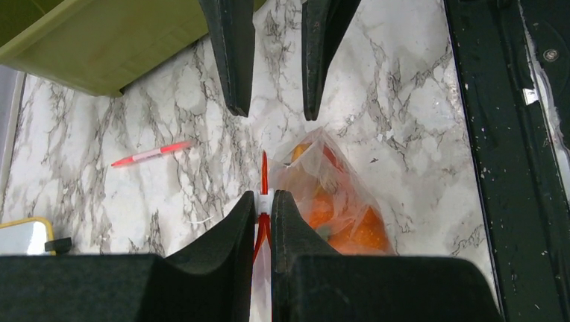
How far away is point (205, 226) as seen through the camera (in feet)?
1.304

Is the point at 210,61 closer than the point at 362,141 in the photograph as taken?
No

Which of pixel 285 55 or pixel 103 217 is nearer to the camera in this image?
pixel 285 55

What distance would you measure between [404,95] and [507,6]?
0.433ft

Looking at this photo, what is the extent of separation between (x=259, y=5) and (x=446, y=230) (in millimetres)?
358

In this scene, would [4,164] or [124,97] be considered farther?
[4,164]

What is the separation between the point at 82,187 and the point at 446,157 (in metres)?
0.497

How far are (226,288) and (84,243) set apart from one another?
1.604ft

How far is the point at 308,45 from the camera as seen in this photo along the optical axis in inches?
5.01

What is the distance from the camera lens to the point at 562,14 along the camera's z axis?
0.308 m

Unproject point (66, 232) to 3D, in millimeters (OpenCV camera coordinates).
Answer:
(-328, 108, 477)

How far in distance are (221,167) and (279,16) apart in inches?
8.42

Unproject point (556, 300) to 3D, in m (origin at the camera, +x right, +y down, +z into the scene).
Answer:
(0.226, 0.116, 0.269)

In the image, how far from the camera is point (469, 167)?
31.2cm

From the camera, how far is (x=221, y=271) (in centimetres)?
6.3

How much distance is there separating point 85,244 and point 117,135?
165mm

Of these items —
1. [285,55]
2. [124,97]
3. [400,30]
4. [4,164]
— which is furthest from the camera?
[4,164]

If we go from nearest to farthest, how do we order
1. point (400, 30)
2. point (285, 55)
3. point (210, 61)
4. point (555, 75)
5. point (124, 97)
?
point (555, 75) < point (400, 30) < point (285, 55) < point (210, 61) < point (124, 97)

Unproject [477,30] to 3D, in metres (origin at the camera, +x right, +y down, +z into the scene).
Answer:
(0.201, -0.136, 0.335)

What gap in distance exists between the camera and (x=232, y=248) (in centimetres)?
8.2

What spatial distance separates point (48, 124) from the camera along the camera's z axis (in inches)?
21.46

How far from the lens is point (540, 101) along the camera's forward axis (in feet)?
0.988

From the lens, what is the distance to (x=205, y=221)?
0.399 meters
